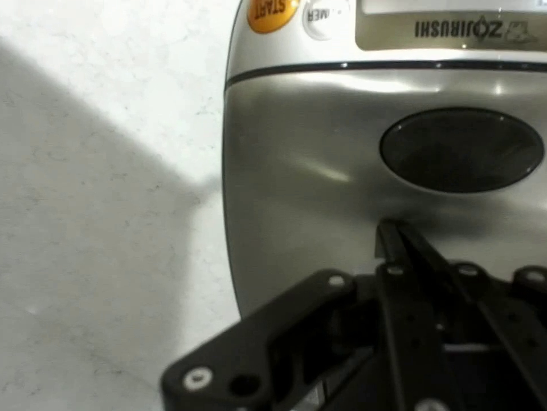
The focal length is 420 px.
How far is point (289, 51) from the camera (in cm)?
16.1
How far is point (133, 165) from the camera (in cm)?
41.4
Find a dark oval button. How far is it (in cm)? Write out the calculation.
Location: (462, 150)
Endpoints: (380, 150), (544, 150)
Size in pixels = 544 - 380 = 164 px
Actual size ≈ 6.2 cm
Distance from the camera = focal length * actual size / size in pixels = 420 * 6.2 / 164 = 15.9 cm
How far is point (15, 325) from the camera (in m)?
0.54
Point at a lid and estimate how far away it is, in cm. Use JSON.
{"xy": [299, 217], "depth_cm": 19.4}
